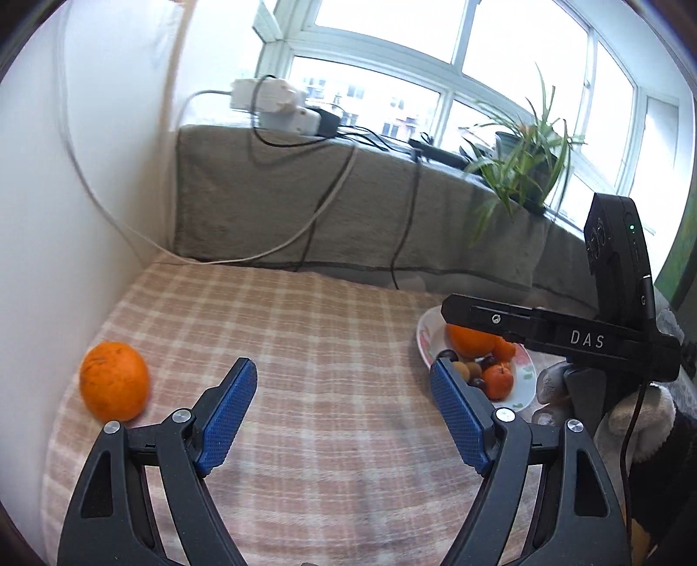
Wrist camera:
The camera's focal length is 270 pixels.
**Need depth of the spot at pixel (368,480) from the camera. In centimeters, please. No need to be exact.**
18 cm

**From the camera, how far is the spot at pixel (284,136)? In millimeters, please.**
301 mm

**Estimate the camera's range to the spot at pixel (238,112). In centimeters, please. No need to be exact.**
31 cm

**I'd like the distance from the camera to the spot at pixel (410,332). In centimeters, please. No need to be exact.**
34 cm

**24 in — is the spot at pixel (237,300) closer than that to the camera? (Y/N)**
Y

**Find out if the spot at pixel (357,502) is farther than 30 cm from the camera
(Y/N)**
N

